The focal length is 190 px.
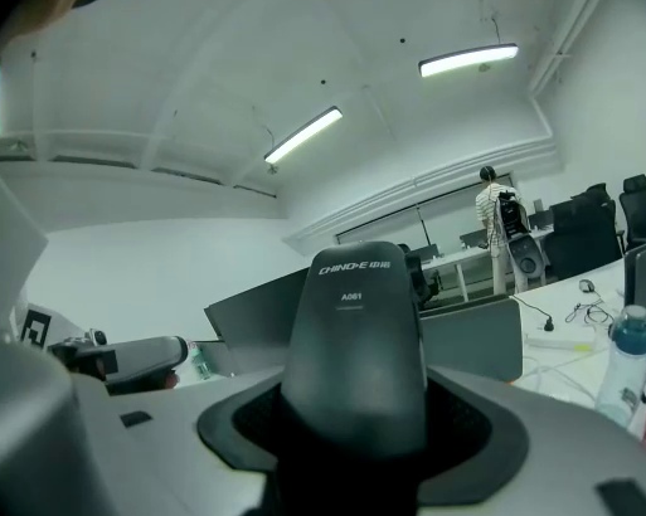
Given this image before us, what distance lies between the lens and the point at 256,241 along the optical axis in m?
3.595

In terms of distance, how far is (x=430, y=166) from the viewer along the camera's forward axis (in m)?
2.746

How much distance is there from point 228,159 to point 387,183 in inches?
109.69

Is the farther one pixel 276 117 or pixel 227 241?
pixel 227 241

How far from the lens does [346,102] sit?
2.419 m

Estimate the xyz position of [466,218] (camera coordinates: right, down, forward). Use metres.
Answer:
(2.461, -0.755, 2.728)

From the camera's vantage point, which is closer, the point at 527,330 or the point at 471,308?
the point at 471,308

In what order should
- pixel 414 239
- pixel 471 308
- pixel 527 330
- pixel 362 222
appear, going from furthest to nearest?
pixel 362 222 > pixel 414 239 > pixel 527 330 > pixel 471 308

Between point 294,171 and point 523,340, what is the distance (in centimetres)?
433.8

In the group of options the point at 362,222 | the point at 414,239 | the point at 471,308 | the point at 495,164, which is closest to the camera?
the point at 471,308

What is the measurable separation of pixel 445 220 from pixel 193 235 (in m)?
4.143

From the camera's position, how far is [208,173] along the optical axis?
124.58 inches

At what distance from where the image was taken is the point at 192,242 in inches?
105.32

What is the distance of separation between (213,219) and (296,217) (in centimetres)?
177.6

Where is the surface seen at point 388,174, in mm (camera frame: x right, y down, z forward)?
(1122, -1521, 3146)

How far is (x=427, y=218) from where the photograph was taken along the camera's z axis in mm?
3105

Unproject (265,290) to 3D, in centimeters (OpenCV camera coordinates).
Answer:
(-14.9, 8.0, 48.3)

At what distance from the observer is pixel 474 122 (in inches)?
85.82

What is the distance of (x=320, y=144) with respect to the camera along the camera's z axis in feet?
10.733

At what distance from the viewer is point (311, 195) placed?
13.212ft

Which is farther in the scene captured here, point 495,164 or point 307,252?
point 307,252

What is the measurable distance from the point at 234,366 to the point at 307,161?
3.761 meters

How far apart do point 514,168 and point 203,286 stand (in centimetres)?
519.8
